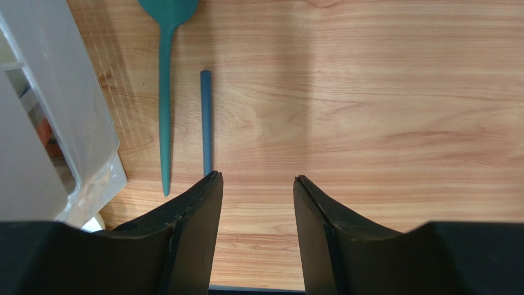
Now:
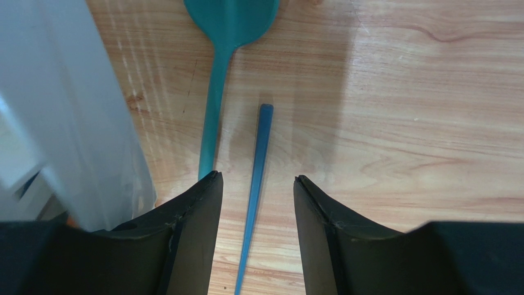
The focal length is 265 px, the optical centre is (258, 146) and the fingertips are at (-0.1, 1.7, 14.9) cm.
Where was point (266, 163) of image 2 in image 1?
[213, 123]
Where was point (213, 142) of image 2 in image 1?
[169, 111]
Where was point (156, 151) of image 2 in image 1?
[125, 123]
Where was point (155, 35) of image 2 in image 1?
[117, 24]
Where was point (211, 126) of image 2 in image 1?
[165, 97]
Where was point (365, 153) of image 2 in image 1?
[289, 104]
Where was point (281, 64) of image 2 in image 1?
[212, 37]
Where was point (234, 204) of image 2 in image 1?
[192, 166]
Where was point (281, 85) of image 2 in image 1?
[214, 53]
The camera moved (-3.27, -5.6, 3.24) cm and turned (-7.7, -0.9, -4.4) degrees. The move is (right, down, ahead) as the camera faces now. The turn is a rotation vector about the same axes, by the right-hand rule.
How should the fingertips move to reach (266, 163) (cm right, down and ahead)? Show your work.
Match in image 1: (213, 123)
Lens distortion: small
Without the rotation = (213, 123) rotated by (7.7, 0.9, 4.4) degrees = (220, 83)
Parallax in y = 83 - 163 = -80 px
Pixels from centre = 83 - 146 = -63 px
Depth = (focal length × move down - pixels from centre × move ahead) / parallax = (265 × (-5.6) - (-63) × 3.24) / (-80) = (-1484 - (-204.12)) / (-80) = -1279.88 / (-80) = 16.0 cm
Right of the camera = (x - centre x) × depth / focal length = (266 - 258) × 16.0 / 265 = 0.5 cm
Down from the camera = (y - centre y) × depth / focal length = (163 - 146) × 16.0 / 265 = 1.0 cm
Offset = (right, down, depth) - fingertips = (0.5, 1.0, 16.0) - (-0.1, 1.7, 14.9) = (0.6, -0.7, 1.1) cm
Between the fingers? maybe
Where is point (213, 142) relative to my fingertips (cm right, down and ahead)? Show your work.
Match in image 1: (169, 111)
Lens distortion: small
Without the rotation = (169, 111) rotated by (7.7, 0.9, 4.4) degrees = (175, 67)
Parallax in y = 67 - 142 = -75 px
Pixels from centre = 67 - 146 = -79 px
Depth = (focal length × move down - pixels from centre × move ahead) / parallax = (265 × (-5.6) - (-79) × 3.24) / (-75) = (-1484 - (-255.96)) / (-75) = -1228.04 / (-75) = 16.4 cm
Right of the camera = (x - centre x) × depth / focal length = (213 - 258) × 16.4 / 265 = -2.8 cm
Down from the camera = (y - centre y) × depth / focal length = (142 - 146) × 16.4 / 265 = -0.2 cm
Offset = (right, down, depth) - fingertips = (-2.8, -0.2, 16.4) - (-0.1, 1.7, 14.9) = (-2.7, -1.9, 1.5) cm
Between the fingers? no
